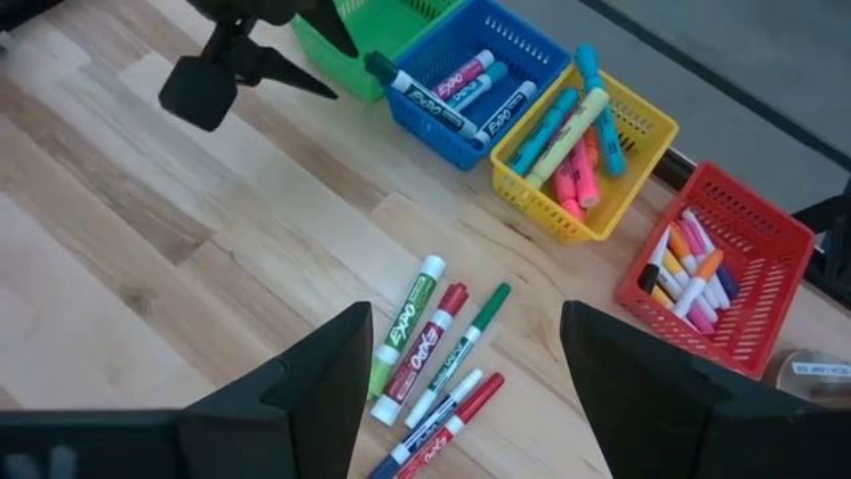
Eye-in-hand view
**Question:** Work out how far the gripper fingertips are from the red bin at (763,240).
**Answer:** The gap is 16.1 inches.

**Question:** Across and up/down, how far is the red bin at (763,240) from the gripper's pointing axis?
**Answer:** You'd move 11.6 inches right and 3.1 inches down.

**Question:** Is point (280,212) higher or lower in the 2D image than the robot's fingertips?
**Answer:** In the 2D image, point (280,212) appears higher than the robot's fingertips.

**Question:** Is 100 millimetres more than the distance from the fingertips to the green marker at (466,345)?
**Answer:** no

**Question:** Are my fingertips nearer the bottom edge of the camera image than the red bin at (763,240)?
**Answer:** Yes.

